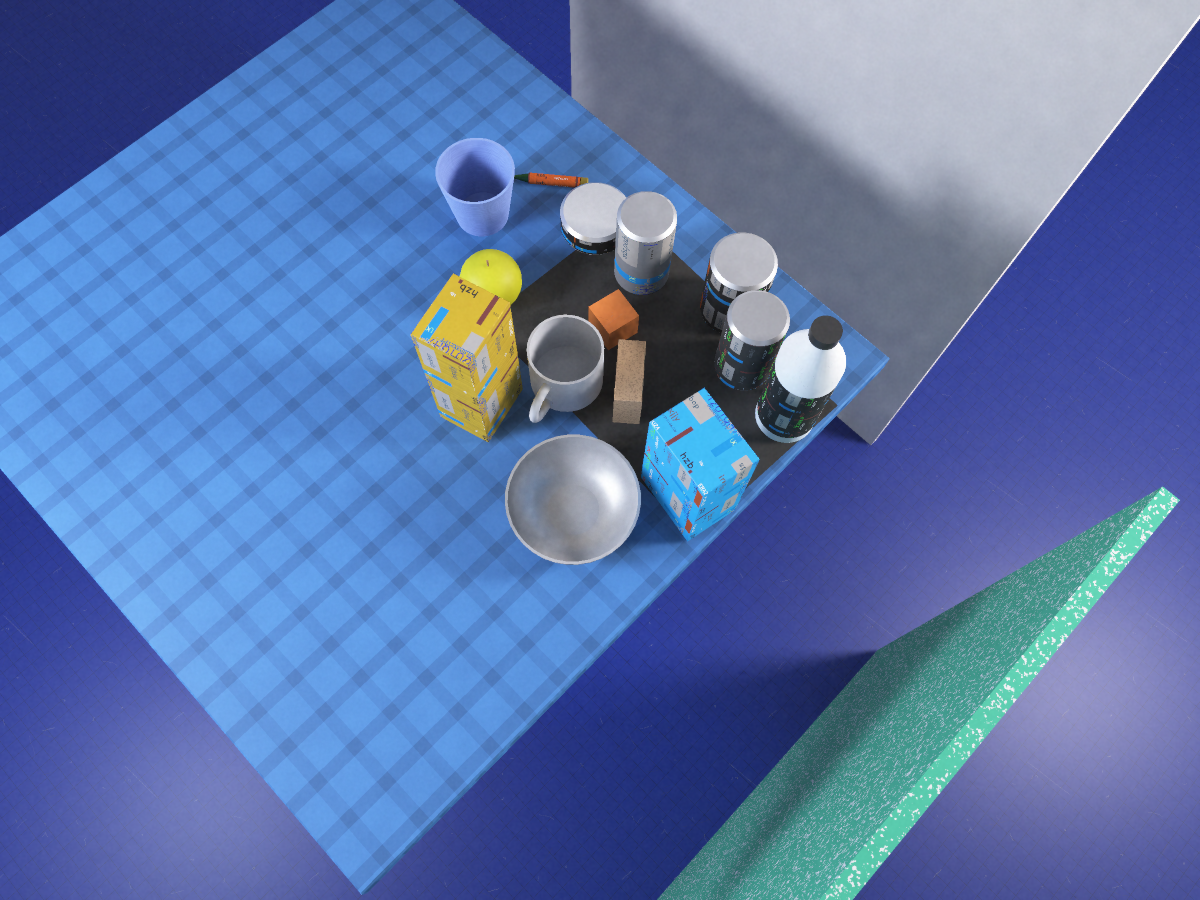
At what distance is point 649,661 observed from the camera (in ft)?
6.278

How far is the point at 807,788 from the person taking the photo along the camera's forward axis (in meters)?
1.339

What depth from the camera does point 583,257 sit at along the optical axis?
1.194m

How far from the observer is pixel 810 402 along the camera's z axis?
39.55 inches

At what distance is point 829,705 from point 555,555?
3.390 ft

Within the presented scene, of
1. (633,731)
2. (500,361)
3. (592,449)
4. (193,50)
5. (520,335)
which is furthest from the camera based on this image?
(193,50)

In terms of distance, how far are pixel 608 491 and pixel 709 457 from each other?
184mm

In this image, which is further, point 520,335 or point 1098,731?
point 1098,731

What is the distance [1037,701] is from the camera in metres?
1.896

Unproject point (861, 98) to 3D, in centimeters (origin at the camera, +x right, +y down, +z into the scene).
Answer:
(36.7, -49.4, 138.3)

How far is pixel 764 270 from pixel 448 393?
1.193 ft

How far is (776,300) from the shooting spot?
1.038 meters

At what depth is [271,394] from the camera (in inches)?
44.38

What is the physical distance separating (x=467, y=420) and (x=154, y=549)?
1.193ft

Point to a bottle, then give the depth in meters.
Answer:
(801,381), 0.972 meters

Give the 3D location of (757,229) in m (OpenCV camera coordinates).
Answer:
(0.291, -0.407, 1.818)

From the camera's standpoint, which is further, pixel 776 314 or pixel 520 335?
pixel 520 335

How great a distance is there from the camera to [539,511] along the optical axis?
107.7 centimetres
